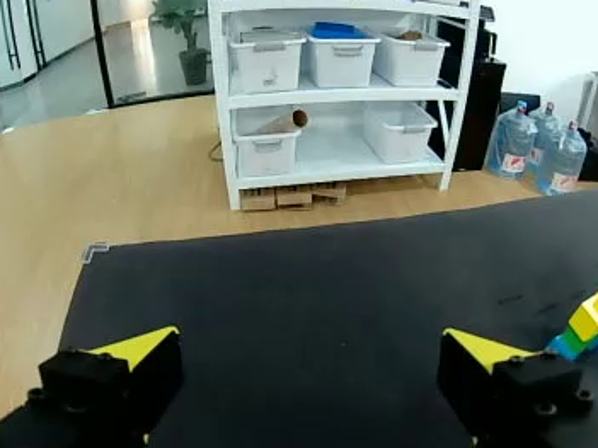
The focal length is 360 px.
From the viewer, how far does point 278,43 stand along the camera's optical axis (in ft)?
4.126

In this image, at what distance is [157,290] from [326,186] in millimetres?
1415

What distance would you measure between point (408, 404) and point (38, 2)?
3.839 metres

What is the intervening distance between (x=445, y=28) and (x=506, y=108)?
0.659 m

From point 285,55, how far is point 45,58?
2871 mm

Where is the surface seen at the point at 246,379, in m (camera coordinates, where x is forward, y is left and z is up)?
(0.321, 0.051, -0.150)

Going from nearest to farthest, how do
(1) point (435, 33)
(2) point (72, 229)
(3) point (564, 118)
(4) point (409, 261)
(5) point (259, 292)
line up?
(5) point (259, 292) → (4) point (409, 261) → (2) point (72, 229) → (1) point (435, 33) → (3) point (564, 118)

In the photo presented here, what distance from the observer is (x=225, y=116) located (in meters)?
1.435

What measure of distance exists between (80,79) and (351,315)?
3.497 metres

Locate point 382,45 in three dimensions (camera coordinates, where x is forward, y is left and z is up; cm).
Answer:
(144.1, -37.4, 80.3)

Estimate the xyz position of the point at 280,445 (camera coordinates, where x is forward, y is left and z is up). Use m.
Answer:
(0.269, 0.017, -0.193)

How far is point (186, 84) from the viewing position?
2.869 meters

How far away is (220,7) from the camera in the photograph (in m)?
1.152

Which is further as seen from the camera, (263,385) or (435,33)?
(435,33)

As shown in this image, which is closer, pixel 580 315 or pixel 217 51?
pixel 580 315

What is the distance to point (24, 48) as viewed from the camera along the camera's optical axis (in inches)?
95.86

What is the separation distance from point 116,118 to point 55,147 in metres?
0.589

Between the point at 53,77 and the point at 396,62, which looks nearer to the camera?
the point at 396,62

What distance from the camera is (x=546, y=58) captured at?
1.794 metres

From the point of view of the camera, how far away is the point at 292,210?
5.572 ft

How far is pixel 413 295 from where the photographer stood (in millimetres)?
398

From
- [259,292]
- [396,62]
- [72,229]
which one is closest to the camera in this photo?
[259,292]

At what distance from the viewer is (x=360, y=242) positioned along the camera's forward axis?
469mm
